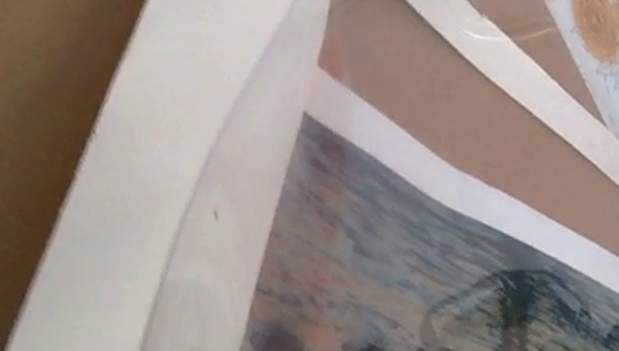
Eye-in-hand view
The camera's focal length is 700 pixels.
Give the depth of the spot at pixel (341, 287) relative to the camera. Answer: roughly 203 millimeters
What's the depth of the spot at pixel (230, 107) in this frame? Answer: roughly 192 millimeters
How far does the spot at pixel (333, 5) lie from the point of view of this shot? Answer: roughly 232 millimeters
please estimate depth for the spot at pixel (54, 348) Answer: roughly 149 millimeters
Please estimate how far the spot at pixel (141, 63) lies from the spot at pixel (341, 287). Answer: roughly 82 millimeters
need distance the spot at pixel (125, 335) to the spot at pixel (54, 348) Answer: roughly 16 millimeters
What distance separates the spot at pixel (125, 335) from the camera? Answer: roughly 159 millimeters
